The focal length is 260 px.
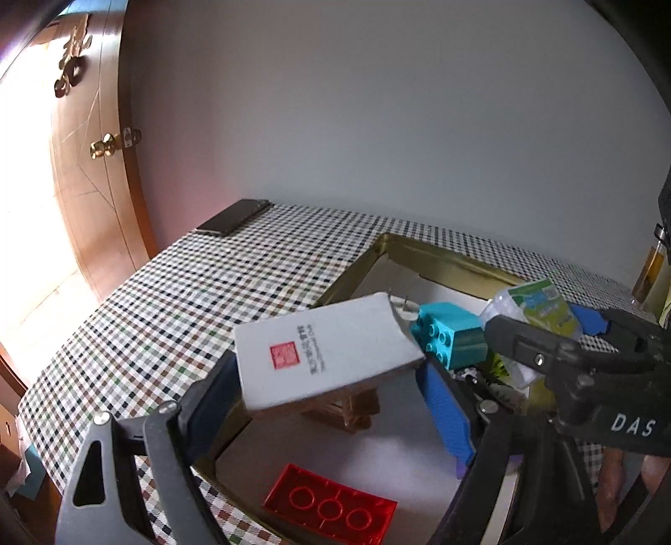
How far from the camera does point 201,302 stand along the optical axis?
25.8cm

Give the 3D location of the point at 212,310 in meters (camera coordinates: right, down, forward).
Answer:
(-0.120, 0.025, 0.247)

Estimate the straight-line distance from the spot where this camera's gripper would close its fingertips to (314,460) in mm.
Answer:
73

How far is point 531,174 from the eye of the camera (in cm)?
32.9

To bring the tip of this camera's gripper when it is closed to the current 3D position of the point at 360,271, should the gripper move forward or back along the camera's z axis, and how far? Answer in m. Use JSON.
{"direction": "forward", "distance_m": 0.119}

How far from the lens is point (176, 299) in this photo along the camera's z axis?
0.259m

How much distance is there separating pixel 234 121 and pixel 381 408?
582 millimetres

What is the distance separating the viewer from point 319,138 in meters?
0.431

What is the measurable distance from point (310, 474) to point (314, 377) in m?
0.062

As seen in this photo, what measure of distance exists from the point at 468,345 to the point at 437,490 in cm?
10.2

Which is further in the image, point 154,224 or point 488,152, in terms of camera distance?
point 154,224

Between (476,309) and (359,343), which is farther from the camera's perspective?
(476,309)

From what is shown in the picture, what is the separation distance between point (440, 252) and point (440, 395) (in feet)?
0.687

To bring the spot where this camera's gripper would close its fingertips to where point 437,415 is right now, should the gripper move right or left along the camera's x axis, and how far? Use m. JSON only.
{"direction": "right", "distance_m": 0.043}

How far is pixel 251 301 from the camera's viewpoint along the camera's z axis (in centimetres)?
26.3

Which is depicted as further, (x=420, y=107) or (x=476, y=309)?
(x=420, y=107)

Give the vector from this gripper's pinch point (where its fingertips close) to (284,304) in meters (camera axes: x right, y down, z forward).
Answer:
(-0.044, -0.016, 0.128)

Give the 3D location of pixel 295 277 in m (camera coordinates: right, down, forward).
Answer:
(-0.038, -0.010, 0.299)

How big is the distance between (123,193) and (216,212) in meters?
0.286

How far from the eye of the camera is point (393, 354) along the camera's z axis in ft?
0.327

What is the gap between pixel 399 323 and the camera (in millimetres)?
110

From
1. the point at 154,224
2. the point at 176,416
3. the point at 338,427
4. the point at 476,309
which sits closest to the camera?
the point at 176,416

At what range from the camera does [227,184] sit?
1.794 ft

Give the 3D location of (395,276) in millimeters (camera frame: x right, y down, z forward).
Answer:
(75, -11, 278)

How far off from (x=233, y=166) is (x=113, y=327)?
1.443ft

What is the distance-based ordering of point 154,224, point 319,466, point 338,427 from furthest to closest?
point 154,224, point 338,427, point 319,466

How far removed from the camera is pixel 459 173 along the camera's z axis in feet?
1.274
